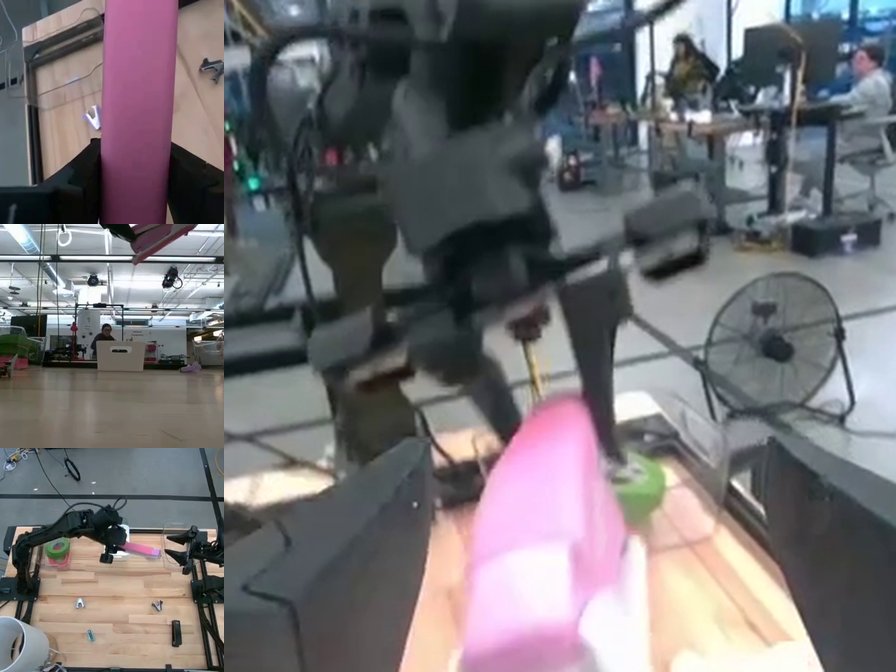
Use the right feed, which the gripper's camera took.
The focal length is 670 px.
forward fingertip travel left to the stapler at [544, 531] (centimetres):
5.0
